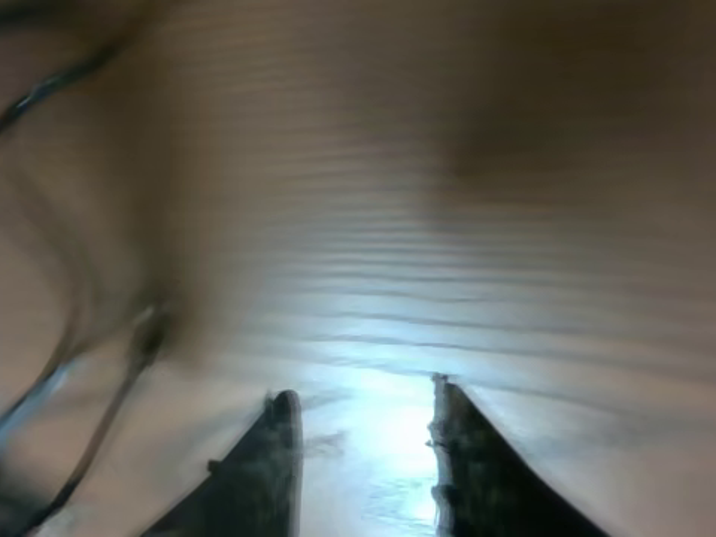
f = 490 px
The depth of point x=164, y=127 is 168 mm.
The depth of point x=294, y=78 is 156 mm.
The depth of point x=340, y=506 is 187 mm.
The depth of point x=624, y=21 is 136 mm.
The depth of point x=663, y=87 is 138 mm.
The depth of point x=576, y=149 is 146 mm.
